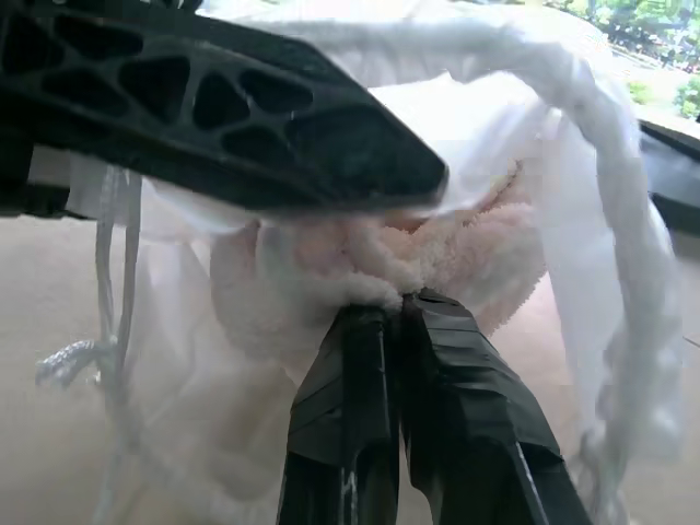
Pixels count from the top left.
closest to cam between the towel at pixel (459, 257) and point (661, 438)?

point (661, 438)

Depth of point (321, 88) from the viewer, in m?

0.062 meters

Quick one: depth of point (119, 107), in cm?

6.1 centimeters

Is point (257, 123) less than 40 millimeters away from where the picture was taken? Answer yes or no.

no

